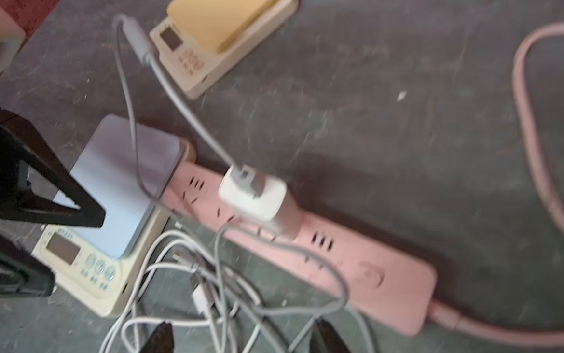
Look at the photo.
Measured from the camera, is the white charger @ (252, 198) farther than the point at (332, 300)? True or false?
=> false
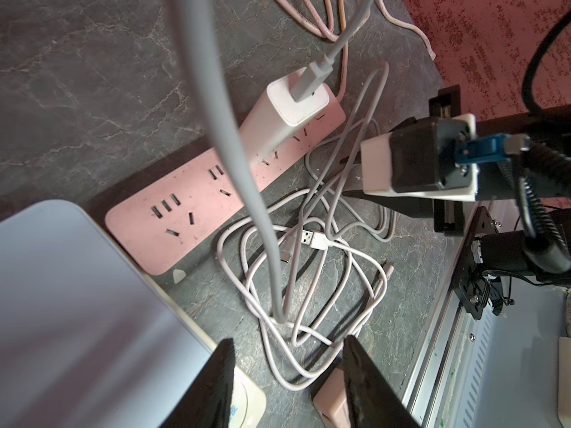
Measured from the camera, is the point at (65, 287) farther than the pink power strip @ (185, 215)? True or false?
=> false
